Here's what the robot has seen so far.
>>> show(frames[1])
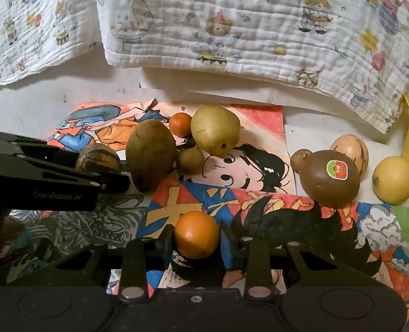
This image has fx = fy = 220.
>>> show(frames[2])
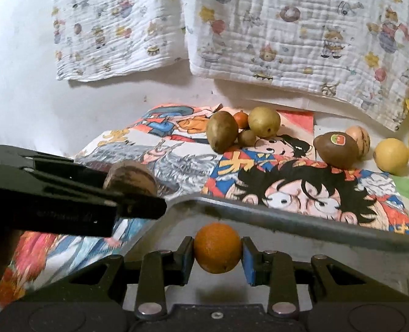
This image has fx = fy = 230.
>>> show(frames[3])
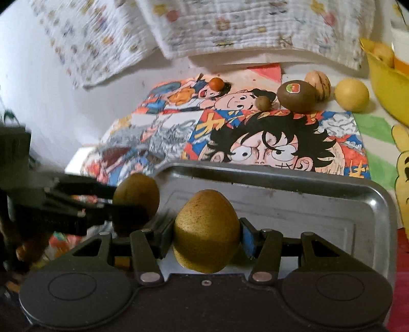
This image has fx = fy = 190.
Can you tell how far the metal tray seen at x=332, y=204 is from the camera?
Roughly 161mm from the viewpoint.
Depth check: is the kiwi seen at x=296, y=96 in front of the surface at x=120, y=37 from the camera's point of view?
Yes.
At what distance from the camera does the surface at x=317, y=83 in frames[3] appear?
About 246mm.
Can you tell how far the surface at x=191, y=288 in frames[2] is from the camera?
Approximately 165mm.
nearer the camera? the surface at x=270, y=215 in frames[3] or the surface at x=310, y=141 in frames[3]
the surface at x=270, y=215 in frames[3]
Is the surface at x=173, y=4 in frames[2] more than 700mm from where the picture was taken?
No.
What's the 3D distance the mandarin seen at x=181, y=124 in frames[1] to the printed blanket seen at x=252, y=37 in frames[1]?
Around 143mm.
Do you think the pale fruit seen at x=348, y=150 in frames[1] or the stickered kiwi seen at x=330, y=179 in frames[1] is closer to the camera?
The stickered kiwi is the nearer one.
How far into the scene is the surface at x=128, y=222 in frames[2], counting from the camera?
Estimated at 242mm.
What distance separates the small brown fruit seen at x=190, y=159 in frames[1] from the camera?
Approximately 217mm.
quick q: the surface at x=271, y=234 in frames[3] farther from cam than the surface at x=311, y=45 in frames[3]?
No.
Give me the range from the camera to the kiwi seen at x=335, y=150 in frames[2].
The depth is 276mm.
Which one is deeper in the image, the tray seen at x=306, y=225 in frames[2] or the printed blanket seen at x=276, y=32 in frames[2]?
the printed blanket
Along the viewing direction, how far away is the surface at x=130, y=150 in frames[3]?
It's about 342mm away.
